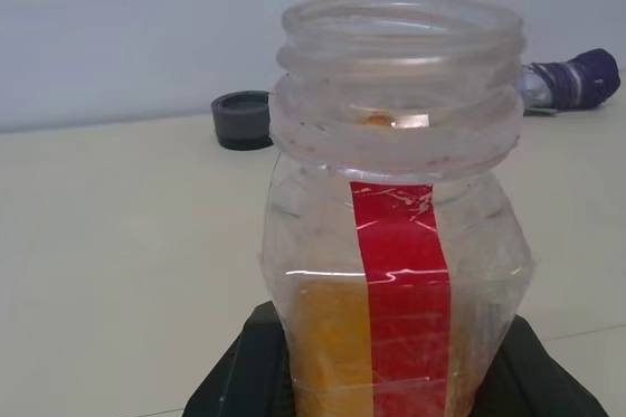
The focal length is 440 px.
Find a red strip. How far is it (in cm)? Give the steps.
Pixel: (400, 250)
Opposite edges: (371, 359), (447, 356)
Size in pixels = √((447 − 371)² + (359 − 356)²) = 76 px
True size ≈ 1.1 cm
Depth = focal length × true size ÷ size in pixels = 440 × 1.1 ÷ 76 = 6.4 cm
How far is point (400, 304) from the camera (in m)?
0.062
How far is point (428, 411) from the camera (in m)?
0.068
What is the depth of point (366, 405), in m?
0.068
